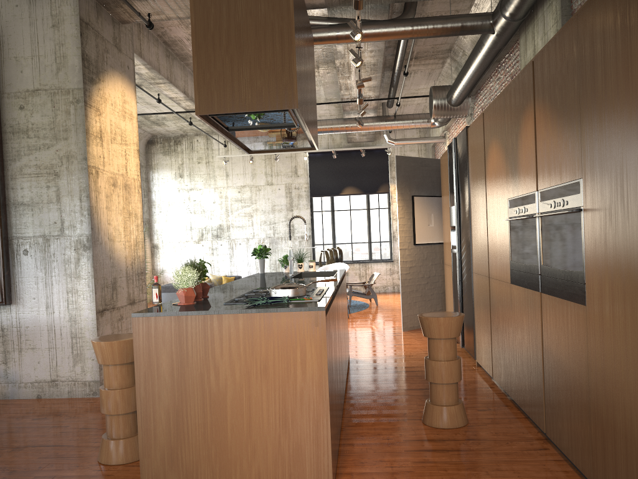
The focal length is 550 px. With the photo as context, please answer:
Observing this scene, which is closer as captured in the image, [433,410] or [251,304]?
[251,304]

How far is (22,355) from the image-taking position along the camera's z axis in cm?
638

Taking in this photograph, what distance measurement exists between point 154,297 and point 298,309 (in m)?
1.24

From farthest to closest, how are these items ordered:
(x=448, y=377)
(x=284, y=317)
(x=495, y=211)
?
(x=495, y=211)
(x=448, y=377)
(x=284, y=317)

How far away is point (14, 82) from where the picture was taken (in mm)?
6279

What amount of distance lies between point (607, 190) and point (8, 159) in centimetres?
614

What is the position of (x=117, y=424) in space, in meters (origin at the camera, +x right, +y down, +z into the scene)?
(-1.59, 1.32, 4.36)

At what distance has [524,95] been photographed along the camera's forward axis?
453cm

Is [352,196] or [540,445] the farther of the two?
[352,196]

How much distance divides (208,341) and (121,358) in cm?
119

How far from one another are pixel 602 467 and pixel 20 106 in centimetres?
660

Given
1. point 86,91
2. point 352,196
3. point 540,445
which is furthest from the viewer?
point 352,196

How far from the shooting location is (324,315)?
345cm

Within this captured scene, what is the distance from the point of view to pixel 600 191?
317 cm

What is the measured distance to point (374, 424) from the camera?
497cm

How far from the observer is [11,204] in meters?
6.33

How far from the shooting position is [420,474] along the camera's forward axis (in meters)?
3.87

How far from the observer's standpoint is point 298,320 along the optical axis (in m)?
3.46

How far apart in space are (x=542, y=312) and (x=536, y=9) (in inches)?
163

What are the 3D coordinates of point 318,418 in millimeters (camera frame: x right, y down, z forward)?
(-2, 1009, 3469)

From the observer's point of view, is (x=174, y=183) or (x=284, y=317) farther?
(x=174, y=183)

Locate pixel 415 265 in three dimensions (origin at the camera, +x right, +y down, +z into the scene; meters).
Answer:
(1.75, 0.15, 10.03)

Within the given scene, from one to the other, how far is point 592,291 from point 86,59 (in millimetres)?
5794
